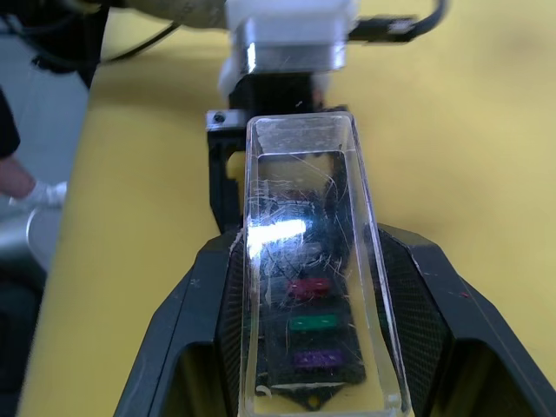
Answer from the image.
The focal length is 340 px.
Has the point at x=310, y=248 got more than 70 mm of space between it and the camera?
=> Yep.
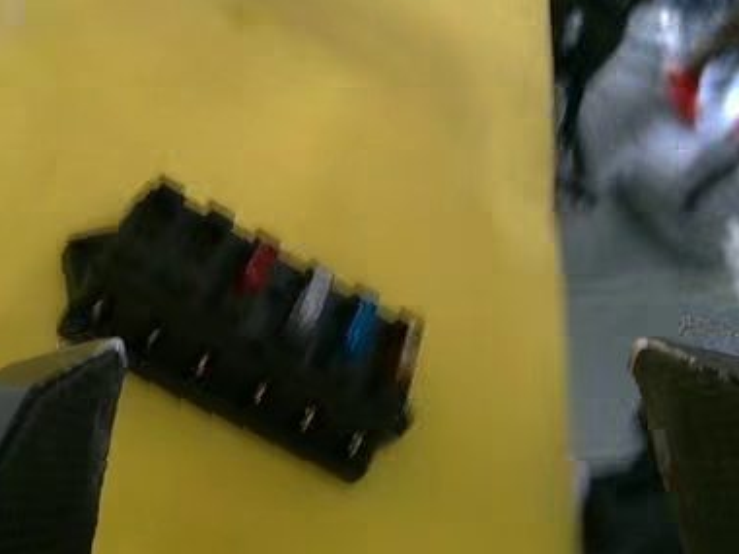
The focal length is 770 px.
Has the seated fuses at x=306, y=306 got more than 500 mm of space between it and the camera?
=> Nope.
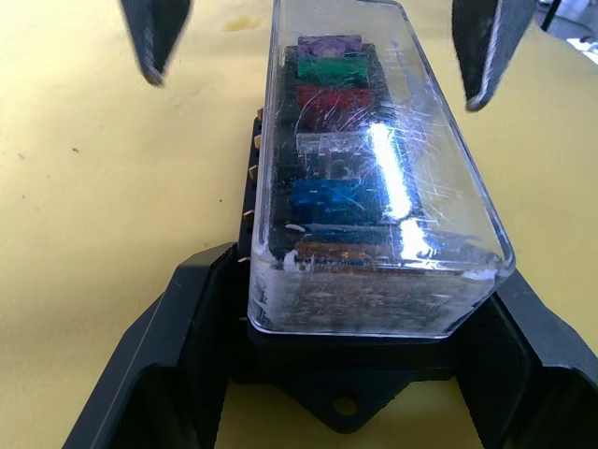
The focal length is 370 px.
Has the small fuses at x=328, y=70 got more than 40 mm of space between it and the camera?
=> Yep.
